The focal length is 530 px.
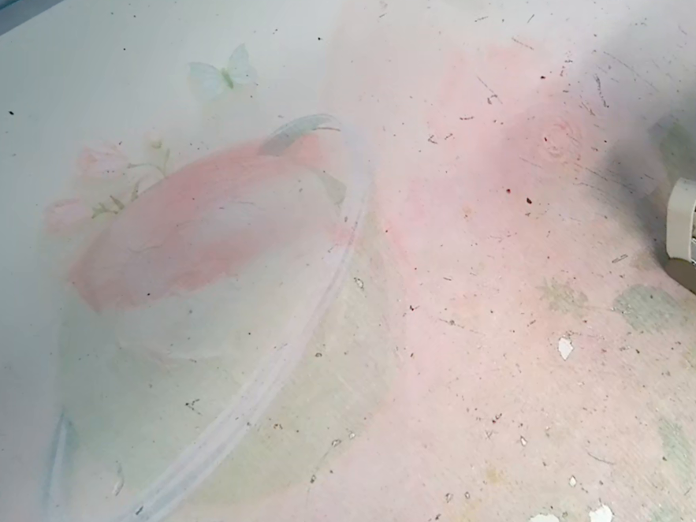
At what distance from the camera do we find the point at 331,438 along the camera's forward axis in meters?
0.32

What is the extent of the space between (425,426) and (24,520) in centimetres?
20.9

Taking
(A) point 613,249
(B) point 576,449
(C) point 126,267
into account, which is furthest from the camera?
(C) point 126,267

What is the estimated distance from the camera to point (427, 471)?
1.010 feet

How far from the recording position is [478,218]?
1.143ft

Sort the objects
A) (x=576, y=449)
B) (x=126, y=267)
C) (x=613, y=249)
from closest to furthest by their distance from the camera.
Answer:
(x=576, y=449) < (x=613, y=249) < (x=126, y=267)

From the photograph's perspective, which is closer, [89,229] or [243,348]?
[243,348]

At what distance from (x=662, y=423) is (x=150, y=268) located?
1.071 ft

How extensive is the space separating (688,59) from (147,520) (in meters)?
0.47

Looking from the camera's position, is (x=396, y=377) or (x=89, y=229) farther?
(x=89, y=229)

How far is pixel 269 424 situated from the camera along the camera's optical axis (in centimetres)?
32.5

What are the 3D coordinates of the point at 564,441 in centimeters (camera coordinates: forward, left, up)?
(30.3, -13.1, -10.2)

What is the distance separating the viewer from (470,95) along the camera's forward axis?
375mm

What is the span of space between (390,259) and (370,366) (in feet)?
0.21

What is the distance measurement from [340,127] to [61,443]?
232 mm

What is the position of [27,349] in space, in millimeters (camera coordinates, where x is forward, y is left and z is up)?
(351, 171, -45)

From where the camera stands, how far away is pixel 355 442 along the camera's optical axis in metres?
0.32

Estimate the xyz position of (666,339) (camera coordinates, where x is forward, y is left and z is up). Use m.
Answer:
(0.312, -0.208, -0.050)

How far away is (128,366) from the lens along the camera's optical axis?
1.123 ft

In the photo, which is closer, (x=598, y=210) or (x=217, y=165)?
(x=598, y=210)

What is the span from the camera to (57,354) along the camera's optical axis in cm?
34.8

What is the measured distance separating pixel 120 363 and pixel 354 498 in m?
0.15

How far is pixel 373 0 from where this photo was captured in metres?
0.41
